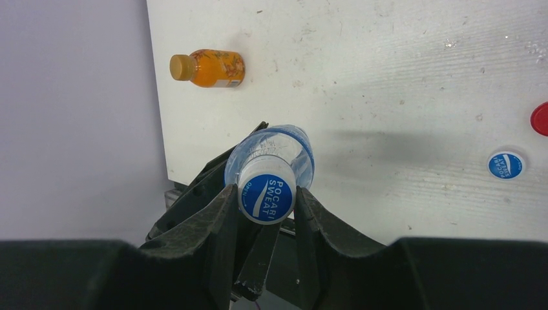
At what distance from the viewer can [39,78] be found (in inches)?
22.80

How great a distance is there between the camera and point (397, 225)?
14.23 inches

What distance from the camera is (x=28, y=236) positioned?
1.921 ft

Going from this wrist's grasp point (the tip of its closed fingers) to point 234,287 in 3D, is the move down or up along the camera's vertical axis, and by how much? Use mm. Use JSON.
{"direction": "down", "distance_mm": 75}

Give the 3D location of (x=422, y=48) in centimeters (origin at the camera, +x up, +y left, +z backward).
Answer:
(11.7, -16.6, -30.6)

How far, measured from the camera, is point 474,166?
0.293m

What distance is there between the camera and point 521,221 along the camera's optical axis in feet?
0.898

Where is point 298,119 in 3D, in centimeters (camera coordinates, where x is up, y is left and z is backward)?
(5.4, -4.1, -44.1)

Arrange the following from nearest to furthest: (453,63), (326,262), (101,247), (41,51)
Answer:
(101,247) → (326,262) → (453,63) → (41,51)

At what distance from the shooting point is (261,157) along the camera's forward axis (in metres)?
0.146

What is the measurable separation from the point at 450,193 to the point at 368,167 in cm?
9.8

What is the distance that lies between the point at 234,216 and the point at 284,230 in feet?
1.329

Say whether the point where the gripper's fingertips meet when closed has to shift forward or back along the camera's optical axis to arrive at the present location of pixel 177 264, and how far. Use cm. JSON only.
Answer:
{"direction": "back", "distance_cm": 10.1}

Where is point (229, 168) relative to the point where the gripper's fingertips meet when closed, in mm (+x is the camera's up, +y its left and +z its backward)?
(9, 24, -33)

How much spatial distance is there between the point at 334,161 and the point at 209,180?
238 mm

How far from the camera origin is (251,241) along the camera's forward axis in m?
0.221

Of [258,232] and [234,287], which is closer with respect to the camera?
[234,287]

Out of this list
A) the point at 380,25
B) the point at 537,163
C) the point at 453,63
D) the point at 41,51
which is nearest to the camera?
the point at 537,163

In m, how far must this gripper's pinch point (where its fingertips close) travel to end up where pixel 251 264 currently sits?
0.083

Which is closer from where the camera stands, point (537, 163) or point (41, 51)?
point (537, 163)

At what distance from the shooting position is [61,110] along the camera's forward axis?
60.9 cm

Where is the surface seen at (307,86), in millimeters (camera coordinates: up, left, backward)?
(101, -53, -419)

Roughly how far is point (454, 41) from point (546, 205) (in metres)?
0.180

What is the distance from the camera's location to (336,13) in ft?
1.208

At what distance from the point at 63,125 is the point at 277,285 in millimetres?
574

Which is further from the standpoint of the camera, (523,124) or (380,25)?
(380,25)

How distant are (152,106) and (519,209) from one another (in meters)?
0.773
